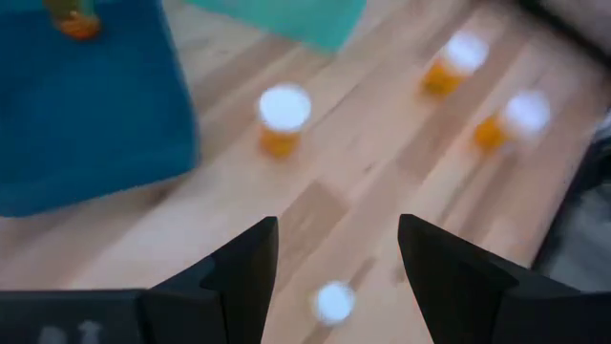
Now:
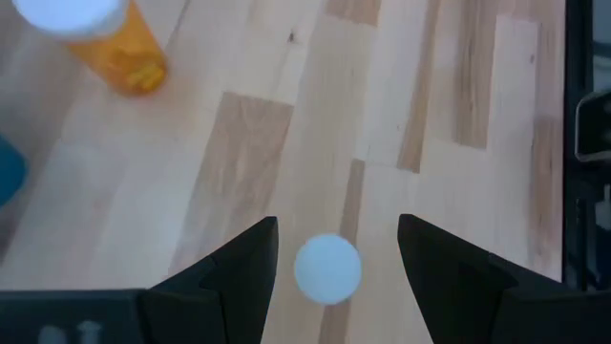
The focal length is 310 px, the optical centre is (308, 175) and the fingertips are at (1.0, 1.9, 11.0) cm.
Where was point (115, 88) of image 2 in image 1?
[262, 147]
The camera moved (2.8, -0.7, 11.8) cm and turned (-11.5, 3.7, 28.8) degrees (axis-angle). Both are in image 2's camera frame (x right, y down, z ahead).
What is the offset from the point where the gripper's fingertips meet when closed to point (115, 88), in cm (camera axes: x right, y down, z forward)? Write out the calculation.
Match in image 1: (262, 147)
Lens distortion: small
Without the rotation = (262, 147) rotated by (11.5, -3.7, -28.8) degrees = (216, 117)
Shift in x = 216 - 115 = 101 px
Pixels from centre = 216 - 308 = -92 px
Depth = (focal length × move right - pixels from centre × move ahead) / shift = (310 × 2.8 - (-92) × 11.8) / 101 = (868 - (-1085.6)) / 101 = 1953.6 / 101 = 19.3 cm
Right of the camera = (x - centre x) × depth / focal length = (115 - 308) × 19.3 / 310 = -12.0 cm
Down from the camera = (y - centre y) × depth / focal length = (88 - 175) × 19.3 / 310 = -5.4 cm
Offset = (right, down, depth) - fingertips = (-12.0, -5.4, 19.3) - (1.0, 1.9, 11.0) = (-13.0, -7.3, 8.3) cm
Between the fingers? no
